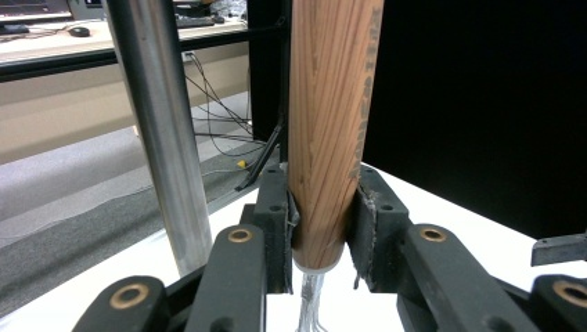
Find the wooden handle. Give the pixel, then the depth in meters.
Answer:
(328, 125), 0.076 meters

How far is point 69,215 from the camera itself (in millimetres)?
1526

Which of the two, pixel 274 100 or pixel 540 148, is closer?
pixel 540 148

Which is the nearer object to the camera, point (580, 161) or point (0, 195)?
point (580, 161)

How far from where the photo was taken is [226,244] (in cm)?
6.8

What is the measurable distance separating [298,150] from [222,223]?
0.493m

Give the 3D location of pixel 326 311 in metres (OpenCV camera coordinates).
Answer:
(0.042, 0.188, 0.386)

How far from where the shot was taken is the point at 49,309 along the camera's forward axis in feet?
1.318

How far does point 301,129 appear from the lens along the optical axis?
0.080 m

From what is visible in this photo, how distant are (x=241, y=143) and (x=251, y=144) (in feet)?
0.254

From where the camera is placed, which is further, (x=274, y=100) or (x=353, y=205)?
(x=274, y=100)

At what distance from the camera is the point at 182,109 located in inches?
3.89

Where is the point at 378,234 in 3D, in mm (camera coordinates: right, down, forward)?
(22, 18, 78)

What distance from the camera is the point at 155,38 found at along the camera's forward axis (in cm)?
8.5

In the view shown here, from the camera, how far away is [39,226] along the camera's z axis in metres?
1.455

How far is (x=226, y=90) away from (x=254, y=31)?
0.698 m

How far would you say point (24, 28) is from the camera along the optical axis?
4.777ft

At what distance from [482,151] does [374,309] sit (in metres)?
0.964
